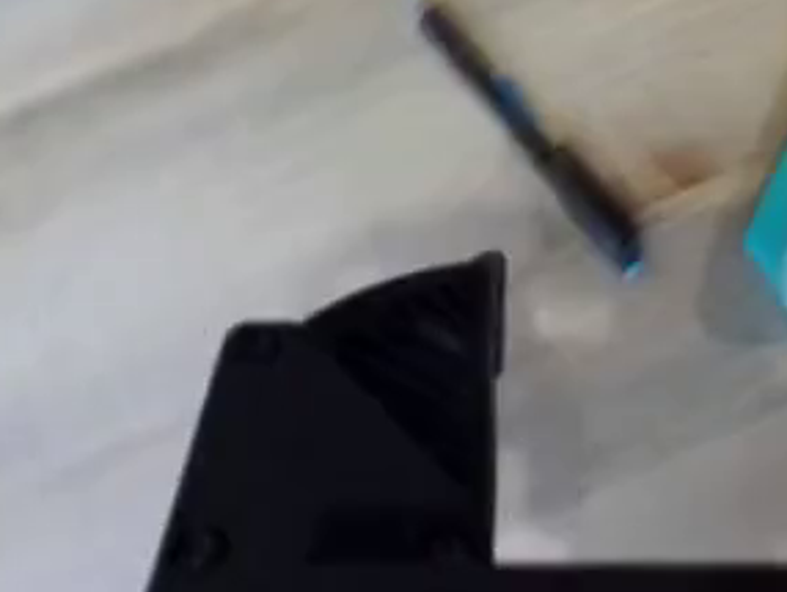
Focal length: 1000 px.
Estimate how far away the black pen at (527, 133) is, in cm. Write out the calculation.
Real span ≈ 13.2 cm
Opposite edges: (416, 10), (641, 260)
Span in pixels = sqrt((641 - 416)^2 + (260 - 10)^2) = 336 px
Distance = focal length * real span / span in pixels = 1000 * 13.2 / 336 = 39.3 cm
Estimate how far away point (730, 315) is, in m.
0.387
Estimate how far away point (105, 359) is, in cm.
40.0
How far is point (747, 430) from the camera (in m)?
0.382
